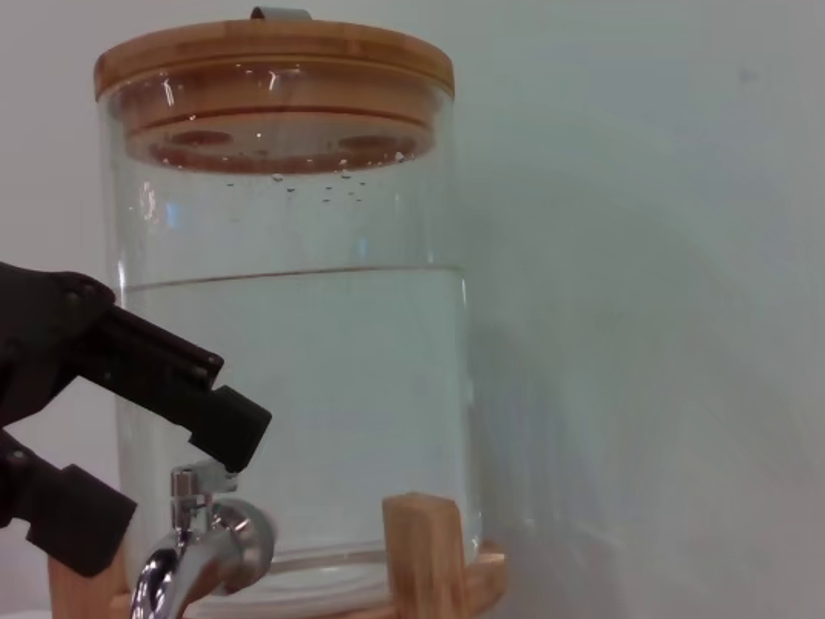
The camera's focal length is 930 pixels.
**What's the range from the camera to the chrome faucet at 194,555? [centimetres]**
Its depth is about 31.6 centimetres.

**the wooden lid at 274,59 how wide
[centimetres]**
It measures about 5.8 centimetres.

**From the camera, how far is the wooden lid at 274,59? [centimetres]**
It's roughly 34.9 centimetres from the lens.

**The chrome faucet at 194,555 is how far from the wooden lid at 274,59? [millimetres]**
It comes to 179 millimetres.

